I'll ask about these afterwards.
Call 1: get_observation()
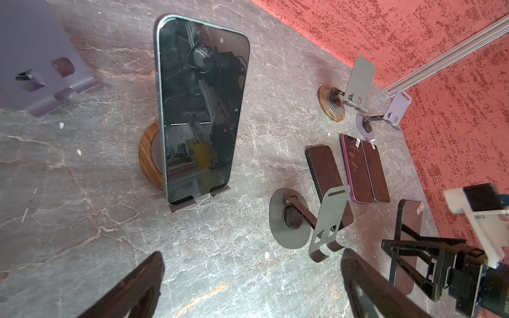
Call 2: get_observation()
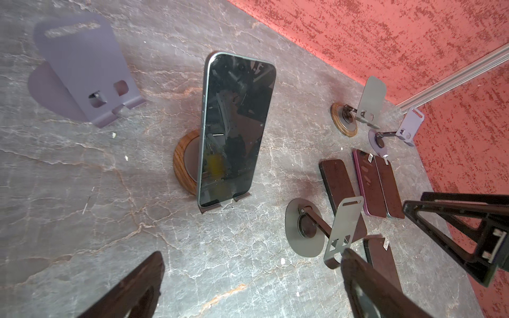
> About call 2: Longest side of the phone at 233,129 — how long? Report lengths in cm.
roughly 14.4 cm
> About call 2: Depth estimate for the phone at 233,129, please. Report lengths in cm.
roughly 17.3 cm
